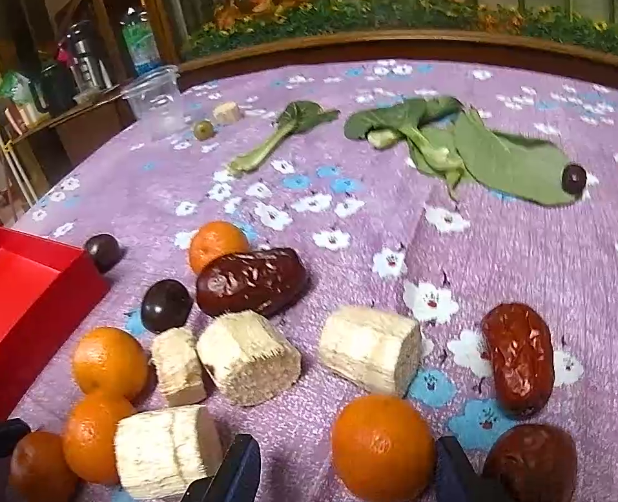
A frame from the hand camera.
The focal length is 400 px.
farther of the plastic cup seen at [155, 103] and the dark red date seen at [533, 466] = the plastic cup
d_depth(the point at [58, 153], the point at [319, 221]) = 163.0cm
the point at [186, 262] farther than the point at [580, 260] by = 5.8cm
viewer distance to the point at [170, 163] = 39.0cm
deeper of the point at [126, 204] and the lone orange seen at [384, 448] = the point at [126, 204]
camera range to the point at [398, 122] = 32.7cm
